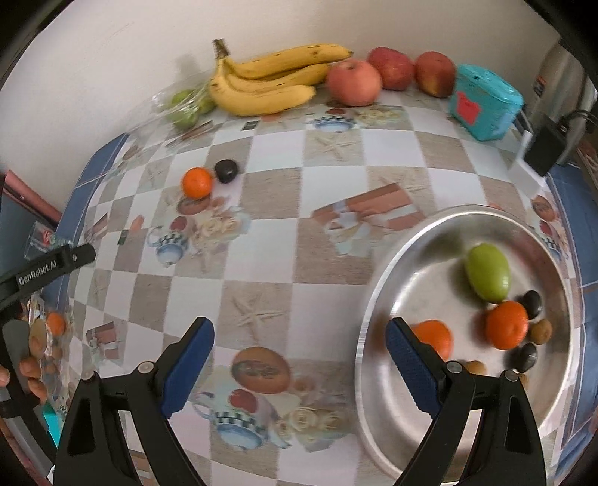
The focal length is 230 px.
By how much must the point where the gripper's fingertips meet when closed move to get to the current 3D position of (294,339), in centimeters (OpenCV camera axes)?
(-0.4, 2.9, 4.6)

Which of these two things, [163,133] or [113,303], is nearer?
[113,303]

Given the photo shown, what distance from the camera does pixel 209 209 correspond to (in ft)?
0.788

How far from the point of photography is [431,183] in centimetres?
19.5

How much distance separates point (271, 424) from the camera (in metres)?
0.152

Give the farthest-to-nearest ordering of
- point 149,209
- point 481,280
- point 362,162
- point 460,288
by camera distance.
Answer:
1. point 149,209
2. point 362,162
3. point 460,288
4. point 481,280

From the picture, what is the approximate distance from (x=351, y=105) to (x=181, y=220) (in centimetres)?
26.5

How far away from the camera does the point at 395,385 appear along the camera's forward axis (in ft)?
0.474

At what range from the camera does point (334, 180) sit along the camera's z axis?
21.7 cm

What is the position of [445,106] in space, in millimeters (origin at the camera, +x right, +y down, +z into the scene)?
(221, -225, 234)

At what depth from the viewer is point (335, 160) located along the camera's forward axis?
225 mm

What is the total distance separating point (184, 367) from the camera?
0.244 feet

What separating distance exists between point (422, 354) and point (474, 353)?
0.123 meters

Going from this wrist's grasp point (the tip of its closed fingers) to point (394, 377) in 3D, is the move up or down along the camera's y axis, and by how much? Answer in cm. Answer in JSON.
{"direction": "down", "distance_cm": 5.5}

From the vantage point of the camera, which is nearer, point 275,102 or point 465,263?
point 465,263

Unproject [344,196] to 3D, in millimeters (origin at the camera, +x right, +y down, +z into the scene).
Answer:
(44, -58, 209)

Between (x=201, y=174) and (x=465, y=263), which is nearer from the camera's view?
(x=465, y=263)

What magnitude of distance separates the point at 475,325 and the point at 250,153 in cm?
29.7

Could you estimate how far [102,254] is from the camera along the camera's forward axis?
0.874ft

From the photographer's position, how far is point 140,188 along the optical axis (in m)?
0.287

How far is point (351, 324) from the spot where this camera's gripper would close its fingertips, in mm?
60

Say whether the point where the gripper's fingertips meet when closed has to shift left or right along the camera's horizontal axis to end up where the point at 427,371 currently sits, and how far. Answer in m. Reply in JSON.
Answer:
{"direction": "right", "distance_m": 0.046}

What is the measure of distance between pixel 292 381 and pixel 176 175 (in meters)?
0.294

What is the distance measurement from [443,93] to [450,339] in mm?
344

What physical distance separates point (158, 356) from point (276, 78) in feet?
1.346

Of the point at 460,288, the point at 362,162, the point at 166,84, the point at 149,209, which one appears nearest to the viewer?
the point at 460,288

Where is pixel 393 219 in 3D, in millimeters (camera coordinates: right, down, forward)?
(86, -34, 192)
